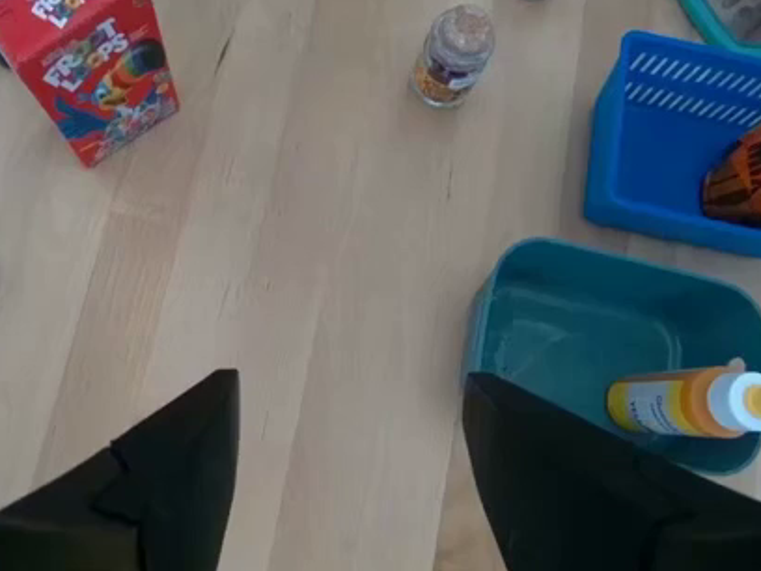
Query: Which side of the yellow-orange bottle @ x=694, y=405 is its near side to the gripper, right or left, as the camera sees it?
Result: Left.
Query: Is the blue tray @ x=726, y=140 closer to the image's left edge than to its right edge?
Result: No.
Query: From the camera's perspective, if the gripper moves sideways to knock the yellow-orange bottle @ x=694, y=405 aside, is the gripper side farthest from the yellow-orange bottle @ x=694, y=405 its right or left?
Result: Left.
